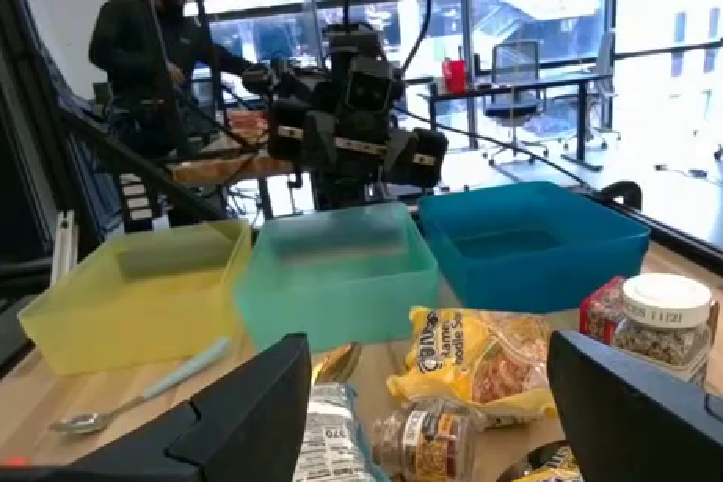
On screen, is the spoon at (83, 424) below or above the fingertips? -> below
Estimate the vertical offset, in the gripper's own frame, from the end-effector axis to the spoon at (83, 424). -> down by 194 mm
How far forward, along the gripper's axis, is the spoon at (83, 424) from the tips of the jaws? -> 234 mm
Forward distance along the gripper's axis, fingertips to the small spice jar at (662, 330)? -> 146 mm
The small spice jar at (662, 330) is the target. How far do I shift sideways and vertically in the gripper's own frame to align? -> right by 132 mm and down by 67 mm
